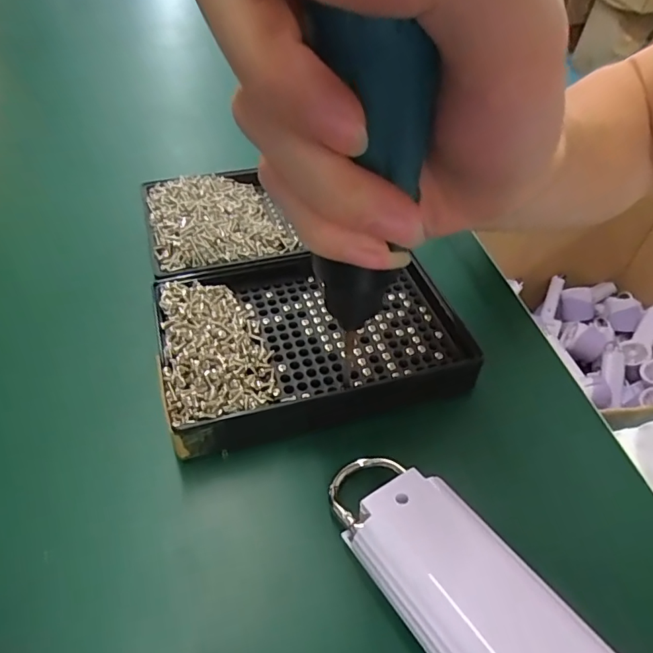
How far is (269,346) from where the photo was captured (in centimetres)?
22.9

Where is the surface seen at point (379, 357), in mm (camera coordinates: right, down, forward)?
(23, 14, 229)

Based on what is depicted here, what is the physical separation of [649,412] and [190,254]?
0.57 meters

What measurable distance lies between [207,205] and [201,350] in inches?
4.21

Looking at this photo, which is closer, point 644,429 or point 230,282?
point 230,282

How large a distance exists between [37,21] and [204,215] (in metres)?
0.53

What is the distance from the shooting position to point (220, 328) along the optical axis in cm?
22.3

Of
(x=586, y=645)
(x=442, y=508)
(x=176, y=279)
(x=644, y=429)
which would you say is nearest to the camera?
(x=586, y=645)

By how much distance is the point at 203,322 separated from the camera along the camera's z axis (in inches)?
8.76

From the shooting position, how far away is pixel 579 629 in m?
0.14

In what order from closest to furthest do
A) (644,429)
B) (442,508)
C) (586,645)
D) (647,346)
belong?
1. (586,645)
2. (442,508)
3. (644,429)
4. (647,346)

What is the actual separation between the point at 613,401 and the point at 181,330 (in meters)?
0.95

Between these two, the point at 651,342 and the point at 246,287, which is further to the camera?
the point at 651,342

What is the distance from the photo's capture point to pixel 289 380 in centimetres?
21.8

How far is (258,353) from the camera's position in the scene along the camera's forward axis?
8.82 inches

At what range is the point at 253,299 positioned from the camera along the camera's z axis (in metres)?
0.25

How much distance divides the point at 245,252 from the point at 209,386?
3.44 inches

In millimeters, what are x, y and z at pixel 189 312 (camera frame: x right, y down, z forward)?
(-62, -6, 225)

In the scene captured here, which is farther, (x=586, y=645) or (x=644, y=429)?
(x=644, y=429)

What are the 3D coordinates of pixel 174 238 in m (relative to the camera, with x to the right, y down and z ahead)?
(-0.078, -0.045, 0.257)

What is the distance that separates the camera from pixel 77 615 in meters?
0.50

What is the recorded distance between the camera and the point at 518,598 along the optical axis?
0.484 ft
